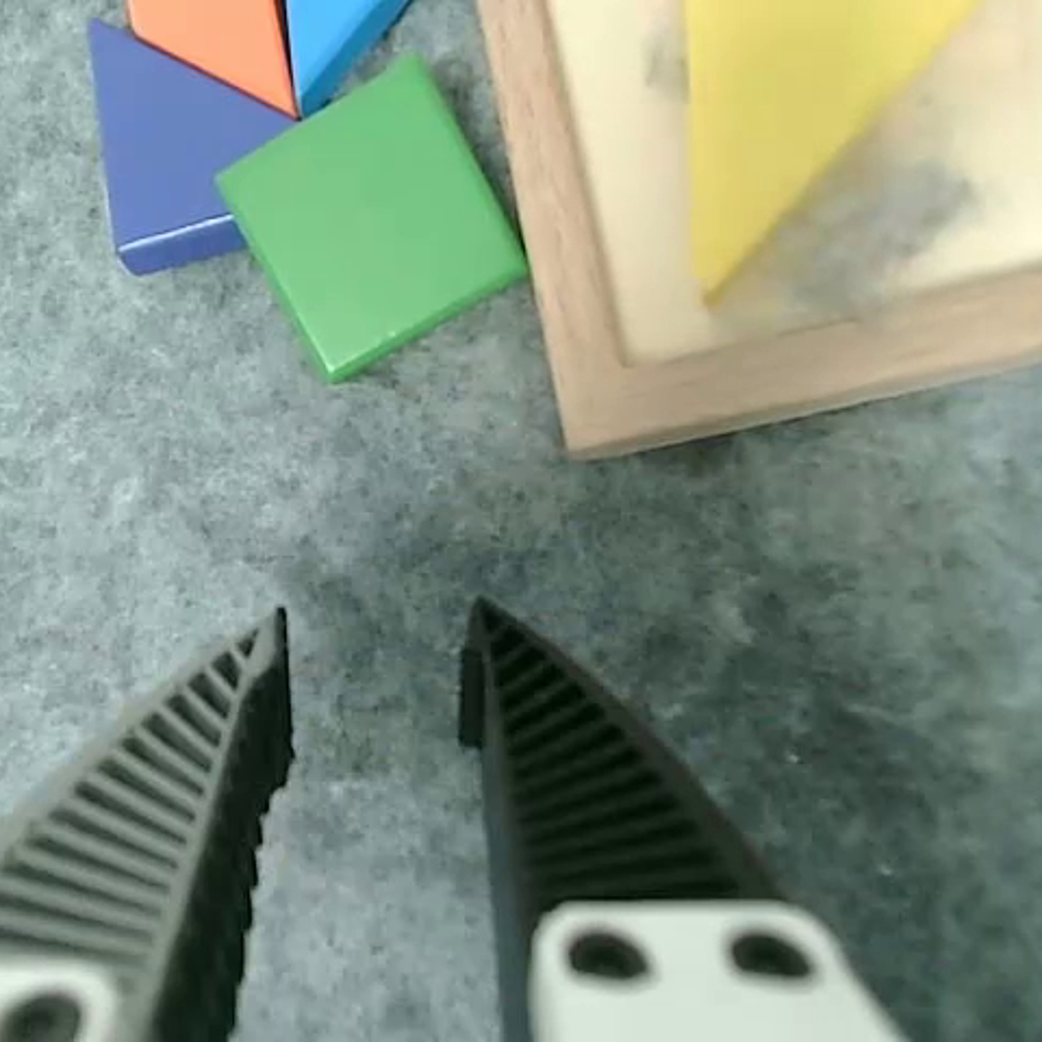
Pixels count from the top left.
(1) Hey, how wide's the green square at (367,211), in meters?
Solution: approx. 0.034 m
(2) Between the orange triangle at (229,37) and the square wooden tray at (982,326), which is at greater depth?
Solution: the orange triangle
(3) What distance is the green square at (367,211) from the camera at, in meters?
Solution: approx. 0.143 m
